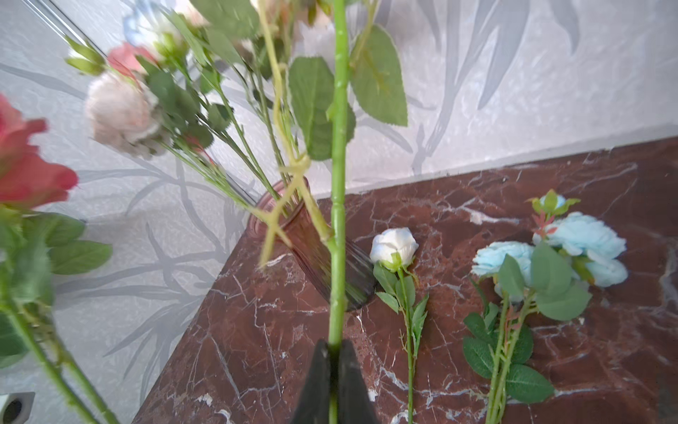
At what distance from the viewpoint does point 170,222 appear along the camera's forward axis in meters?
0.689

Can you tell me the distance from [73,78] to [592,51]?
0.976 metres

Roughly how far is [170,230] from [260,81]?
2.092ft

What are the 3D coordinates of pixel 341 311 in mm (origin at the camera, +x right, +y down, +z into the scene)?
(4, 32, 84)

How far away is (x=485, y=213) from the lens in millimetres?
380

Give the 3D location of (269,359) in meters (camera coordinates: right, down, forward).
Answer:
(-0.111, 0.250, 0.438)

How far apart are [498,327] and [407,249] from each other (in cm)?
14.3

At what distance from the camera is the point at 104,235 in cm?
57.8

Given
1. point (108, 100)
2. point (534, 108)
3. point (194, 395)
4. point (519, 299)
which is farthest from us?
point (194, 395)

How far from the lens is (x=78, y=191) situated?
0.549 meters

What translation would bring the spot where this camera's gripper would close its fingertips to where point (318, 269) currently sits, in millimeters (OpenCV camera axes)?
(-16, 27, 256)

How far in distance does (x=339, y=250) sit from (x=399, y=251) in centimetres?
31.7

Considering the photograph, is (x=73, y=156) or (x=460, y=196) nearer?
(x=460, y=196)

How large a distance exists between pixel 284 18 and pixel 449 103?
324 millimetres

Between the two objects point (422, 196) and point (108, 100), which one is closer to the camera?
point (108, 100)

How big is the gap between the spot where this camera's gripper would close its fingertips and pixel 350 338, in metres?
0.317

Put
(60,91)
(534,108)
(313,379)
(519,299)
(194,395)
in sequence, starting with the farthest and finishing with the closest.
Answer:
(60,91)
(194,395)
(534,108)
(519,299)
(313,379)

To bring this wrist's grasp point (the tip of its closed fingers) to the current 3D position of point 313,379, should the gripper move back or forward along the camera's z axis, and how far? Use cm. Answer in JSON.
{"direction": "back", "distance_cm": 2.2}

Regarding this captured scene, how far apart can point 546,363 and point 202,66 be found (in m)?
0.502

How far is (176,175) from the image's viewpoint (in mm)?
711

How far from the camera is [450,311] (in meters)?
0.326

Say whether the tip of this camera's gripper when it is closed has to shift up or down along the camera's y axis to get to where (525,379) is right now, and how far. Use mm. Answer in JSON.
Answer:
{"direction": "down", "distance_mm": 107}

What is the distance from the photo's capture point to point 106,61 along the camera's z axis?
0.918 ft

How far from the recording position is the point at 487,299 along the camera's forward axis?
312mm

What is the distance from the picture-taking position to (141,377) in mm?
611

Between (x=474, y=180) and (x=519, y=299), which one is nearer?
(x=519, y=299)

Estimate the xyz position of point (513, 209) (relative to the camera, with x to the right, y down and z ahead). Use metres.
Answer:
(0.279, -0.006, 0.360)
